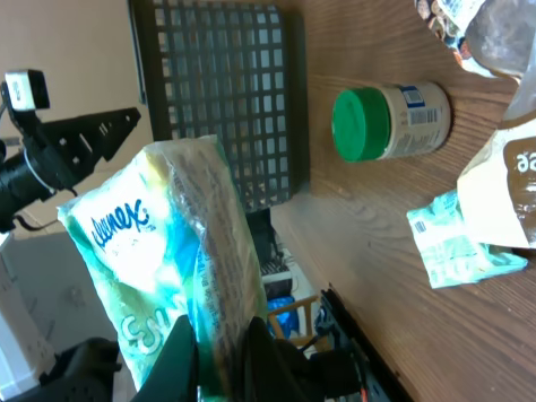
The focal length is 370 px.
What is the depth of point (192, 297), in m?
0.07
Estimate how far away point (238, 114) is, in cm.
60.7
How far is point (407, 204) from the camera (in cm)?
40.0
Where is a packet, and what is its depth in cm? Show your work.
Pixel: (464, 261)
Endpoints: (450, 192), (481, 279)
Size in the image = sqrt((481 - 450)^2 + (279 - 192)^2) = 92 px
True size: about 7.2 cm
Distance = focal length * true size / size in the image = 370 * 7.2 / 92 = 29.0 cm
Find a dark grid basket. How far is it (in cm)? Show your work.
Pixel: (212, 57)
Endpoints: (148, 108), (289, 101)
Size in the image = sqrt((289 - 148)^2 + (108 - 101)^2) = 141 px
True size: about 23.6 cm
Distance = focal length * true size / size in the image = 370 * 23.6 / 141 = 61.9 cm
